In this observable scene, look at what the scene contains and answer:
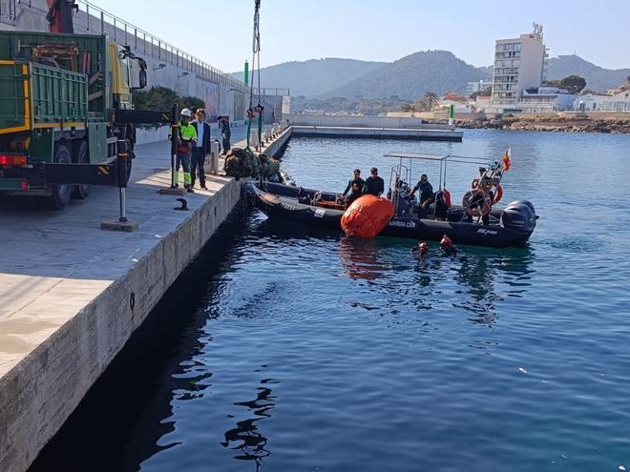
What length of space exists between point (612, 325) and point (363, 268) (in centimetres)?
543

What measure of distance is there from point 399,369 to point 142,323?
4131 mm

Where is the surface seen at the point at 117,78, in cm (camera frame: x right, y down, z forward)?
(-479, -383, 1668)

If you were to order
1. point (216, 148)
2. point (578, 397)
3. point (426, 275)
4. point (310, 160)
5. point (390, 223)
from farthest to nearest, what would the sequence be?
1. point (310, 160)
2. point (216, 148)
3. point (390, 223)
4. point (426, 275)
5. point (578, 397)

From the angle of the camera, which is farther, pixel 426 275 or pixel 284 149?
pixel 284 149

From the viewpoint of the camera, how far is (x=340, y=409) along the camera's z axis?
8.57 meters

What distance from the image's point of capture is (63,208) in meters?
14.0

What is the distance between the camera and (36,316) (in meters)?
7.29

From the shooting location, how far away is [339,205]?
2048 cm

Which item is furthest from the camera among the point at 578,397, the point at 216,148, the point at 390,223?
the point at 216,148

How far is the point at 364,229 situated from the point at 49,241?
9.23m

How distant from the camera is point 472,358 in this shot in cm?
1060

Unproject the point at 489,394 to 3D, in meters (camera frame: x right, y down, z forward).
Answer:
(2.33, 2.12, 9.32)

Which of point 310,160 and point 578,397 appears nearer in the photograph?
point 578,397

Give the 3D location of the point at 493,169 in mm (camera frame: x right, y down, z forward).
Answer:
(4920, -1838, 19167)

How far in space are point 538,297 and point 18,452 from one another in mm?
11156

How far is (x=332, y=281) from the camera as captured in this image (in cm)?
1460

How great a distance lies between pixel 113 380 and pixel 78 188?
24.3 ft

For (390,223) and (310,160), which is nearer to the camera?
(390,223)

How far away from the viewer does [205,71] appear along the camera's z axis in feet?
212

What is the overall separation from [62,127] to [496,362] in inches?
351

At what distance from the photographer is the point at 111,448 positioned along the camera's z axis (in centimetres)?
736

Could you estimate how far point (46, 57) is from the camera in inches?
591
